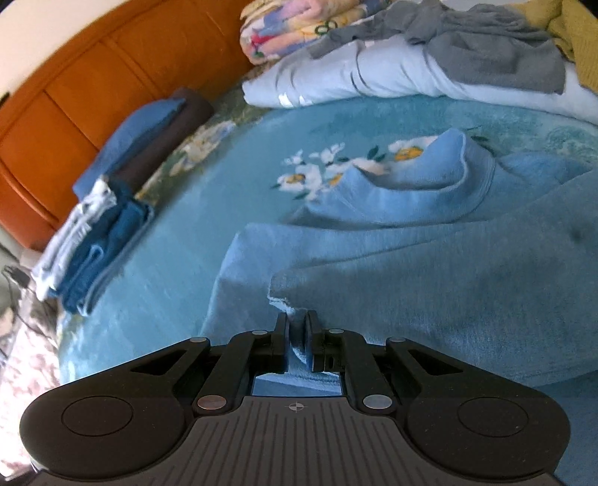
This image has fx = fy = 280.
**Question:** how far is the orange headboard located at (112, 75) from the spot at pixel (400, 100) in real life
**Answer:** 91.2 cm

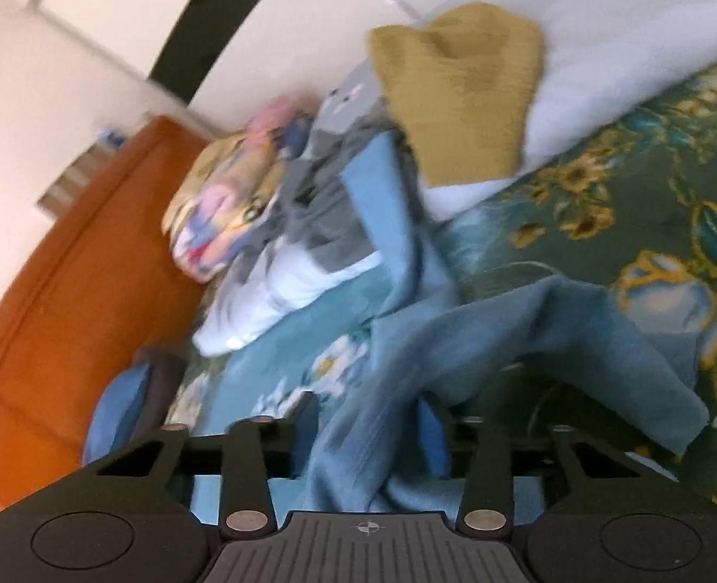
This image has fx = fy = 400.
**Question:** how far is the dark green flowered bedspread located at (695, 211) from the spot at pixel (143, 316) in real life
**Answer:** 131.4 cm

